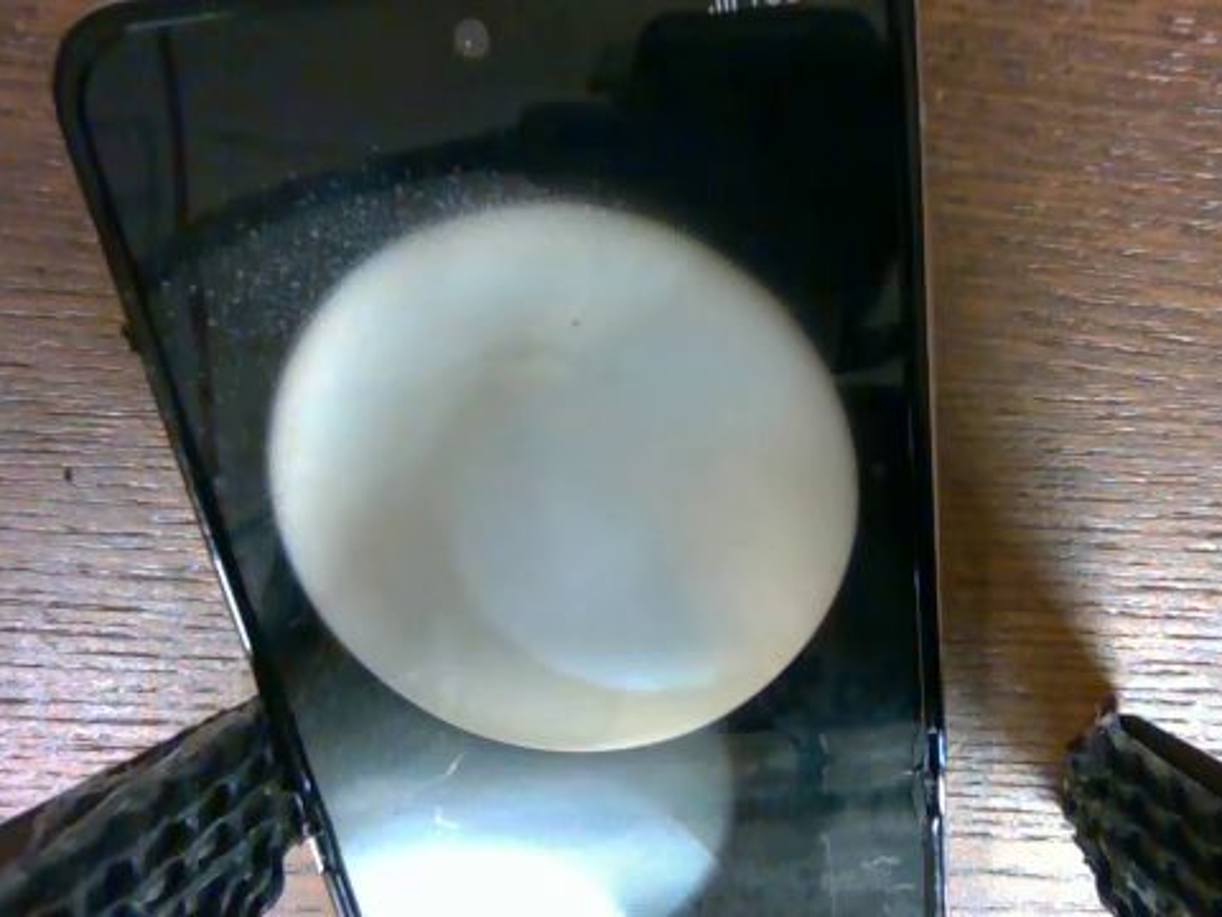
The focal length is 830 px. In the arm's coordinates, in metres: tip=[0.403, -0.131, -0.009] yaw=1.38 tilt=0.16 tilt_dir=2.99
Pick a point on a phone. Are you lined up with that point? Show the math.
Phone: at (291, 128)
Spot straight below the gripper: (701, 752)
Gap right in the picture: about -0.039 m
Gap up in the picture: about 0.068 m
Picture right, in the arm's axes = (cos(yaw), sin(yaw)) = (cos(1.38), sin(1.38)) = (0.190, 0.982)
Picture up, in the arm's axes = (-sin(yaw), cos(yaw)) = (-0.982, 0.190)
Move = gap right * picture right + gap up * picture up = -0.039 * (0.190, 0.982) + 0.068 * (-0.982, 0.190) = (-0.074, -0.025) m
Target = tip + move = (0.403, -0.131) + (-0.074, -0.025) = (0.329, -0.156) m
Length of the move = sqrt((-0.074)^2 + (-0.025)^2) = 0.078 m
Lined up (within 0.02 m)? 0.078 >= 0.02, so no
